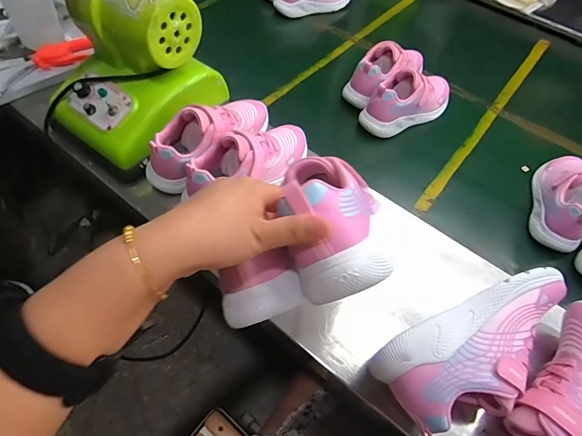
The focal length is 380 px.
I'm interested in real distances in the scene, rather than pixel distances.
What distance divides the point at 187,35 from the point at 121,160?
200 millimetres

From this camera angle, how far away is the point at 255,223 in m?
0.256

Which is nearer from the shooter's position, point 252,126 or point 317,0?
point 252,126

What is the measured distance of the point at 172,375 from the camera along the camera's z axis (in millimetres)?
1076

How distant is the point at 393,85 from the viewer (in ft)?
2.300

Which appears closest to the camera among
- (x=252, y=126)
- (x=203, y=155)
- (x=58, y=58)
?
(x=203, y=155)

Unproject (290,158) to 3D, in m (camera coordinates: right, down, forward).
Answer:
(-0.002, -0.089, 0.565)

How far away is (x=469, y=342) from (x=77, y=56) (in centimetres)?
76.4

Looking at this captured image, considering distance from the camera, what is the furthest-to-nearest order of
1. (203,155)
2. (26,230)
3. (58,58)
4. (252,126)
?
1. (26,230)
2. (58,58)
3. (252,126)
4. (203,155)

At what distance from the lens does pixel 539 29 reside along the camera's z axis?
946mm

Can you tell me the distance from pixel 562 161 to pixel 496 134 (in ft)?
0.409

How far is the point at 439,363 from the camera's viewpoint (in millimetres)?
373

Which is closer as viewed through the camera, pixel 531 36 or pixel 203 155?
pixel 203 155

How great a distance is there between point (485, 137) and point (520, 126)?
0.287 feet

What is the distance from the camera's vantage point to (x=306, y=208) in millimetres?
264

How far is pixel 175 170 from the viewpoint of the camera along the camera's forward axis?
0.512 m

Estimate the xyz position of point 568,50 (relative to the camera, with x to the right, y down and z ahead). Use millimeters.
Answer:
(736, -446, 997)

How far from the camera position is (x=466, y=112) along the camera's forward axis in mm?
772

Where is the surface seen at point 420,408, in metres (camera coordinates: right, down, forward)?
(0.130, 0.191, 0.377)

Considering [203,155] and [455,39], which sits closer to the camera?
[203,155]

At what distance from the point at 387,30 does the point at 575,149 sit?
2.201 ft

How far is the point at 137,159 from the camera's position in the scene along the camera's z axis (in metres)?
0.536

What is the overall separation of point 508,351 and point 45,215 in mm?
1298
